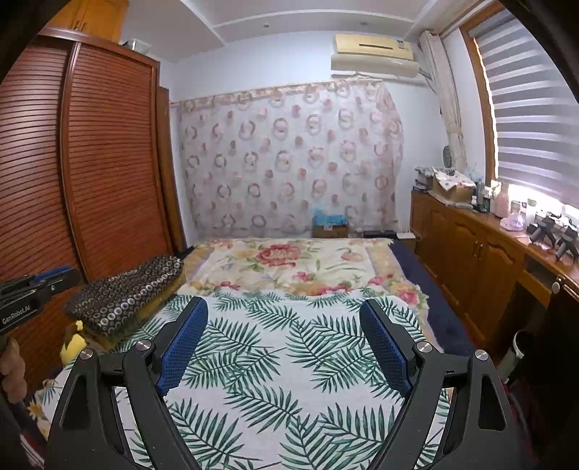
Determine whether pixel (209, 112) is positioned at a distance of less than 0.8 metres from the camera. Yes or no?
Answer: no
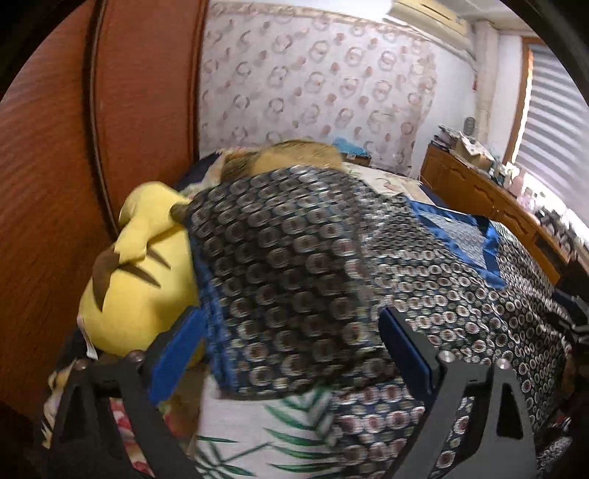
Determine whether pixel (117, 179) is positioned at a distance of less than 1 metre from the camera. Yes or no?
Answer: yes
